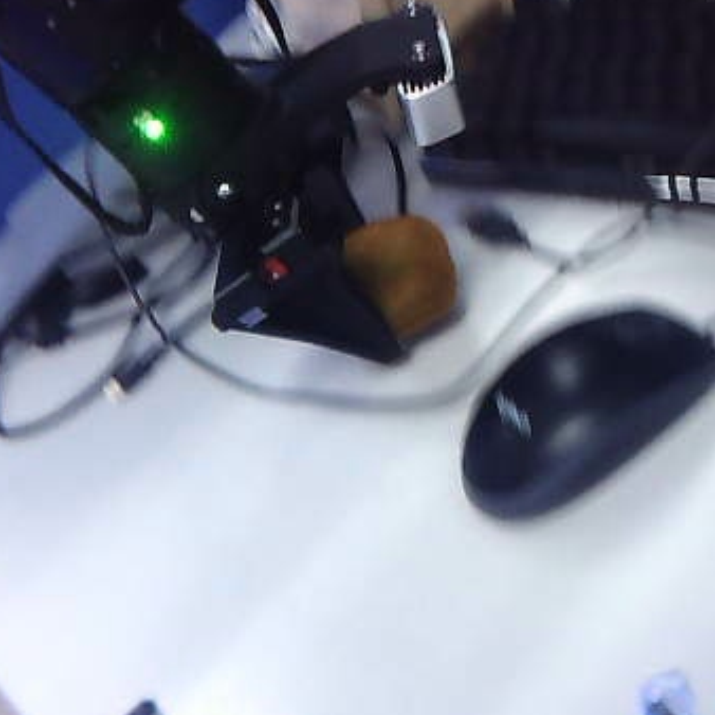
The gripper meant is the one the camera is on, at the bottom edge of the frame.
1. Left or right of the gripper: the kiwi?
left
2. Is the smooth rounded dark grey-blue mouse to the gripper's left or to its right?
right
